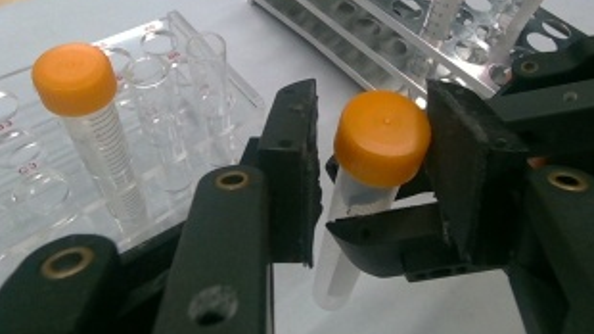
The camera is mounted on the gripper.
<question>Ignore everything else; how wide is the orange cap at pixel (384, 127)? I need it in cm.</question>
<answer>about 1.8cm</answer>
